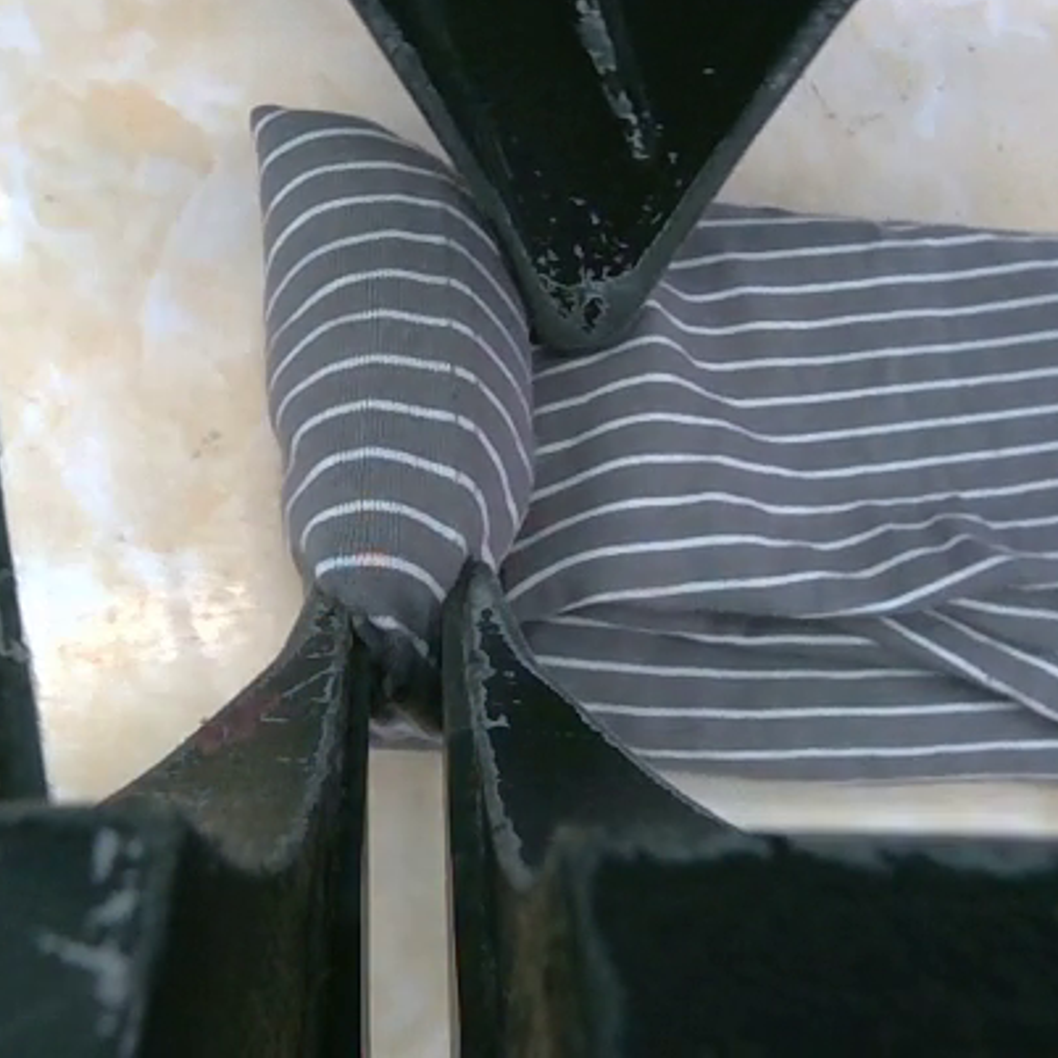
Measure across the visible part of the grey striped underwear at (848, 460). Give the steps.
Real size: about 9.7 cm
Opposite edges: (804, 776), (882, 224)
Size in pixels = sqrt((882 - 804)^2 + (776 - 224)^2) = 557 px
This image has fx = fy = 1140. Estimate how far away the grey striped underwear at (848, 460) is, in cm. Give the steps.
Distance = focal length * real size / size in pixels = 1140 * 9.7 / 557 = 19.9 cm
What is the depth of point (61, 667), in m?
0.17
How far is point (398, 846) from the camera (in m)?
0.17
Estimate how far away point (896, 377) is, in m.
0.20
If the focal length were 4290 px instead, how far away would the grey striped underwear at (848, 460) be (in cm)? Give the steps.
Distance = focal length * real size / size in pixels = 4290 * 9.7 / 557 = 74.7 cm
